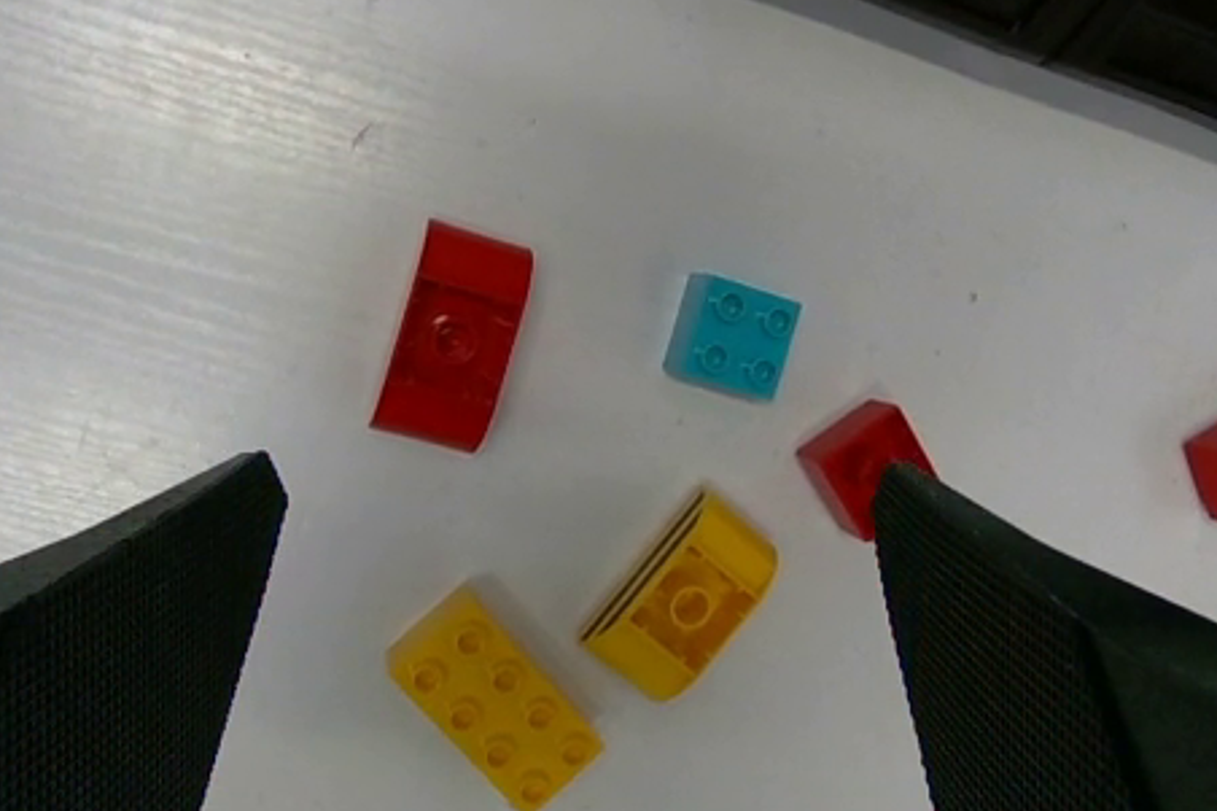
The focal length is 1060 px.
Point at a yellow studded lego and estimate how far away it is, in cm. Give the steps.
Pixel: (464, 669)
Edges: (420, 620), (566, 783)
Apparent size = √((566 - 420)² + (783 - 620)²) = 219 px
True size ≈ 6.6 cm
Depth = focal length × true size / apparent size = 1060 × 6.6 / 219 = 31.9 cm
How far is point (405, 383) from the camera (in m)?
0.29
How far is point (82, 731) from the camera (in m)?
0.10
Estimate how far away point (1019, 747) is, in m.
0.10
